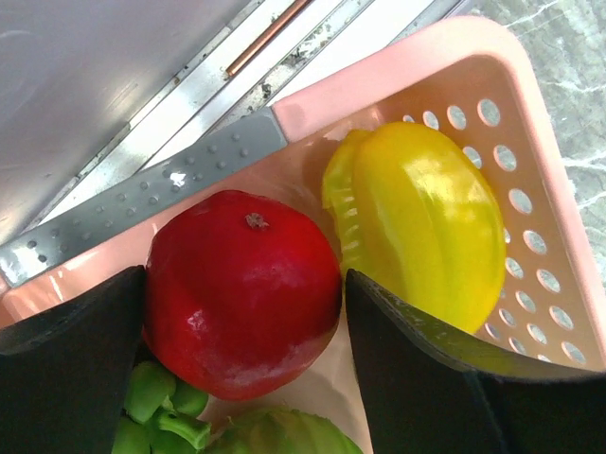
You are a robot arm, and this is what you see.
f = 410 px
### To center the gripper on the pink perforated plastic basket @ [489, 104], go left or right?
right

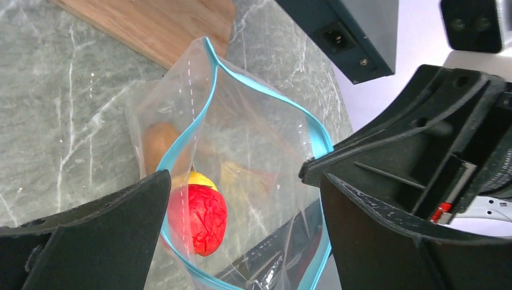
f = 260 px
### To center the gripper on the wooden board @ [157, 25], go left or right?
left

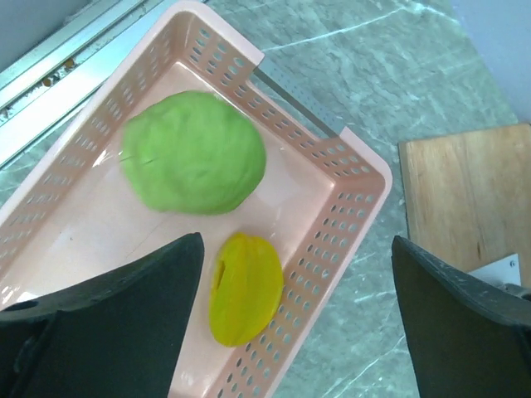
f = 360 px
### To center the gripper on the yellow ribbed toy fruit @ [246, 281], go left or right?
left

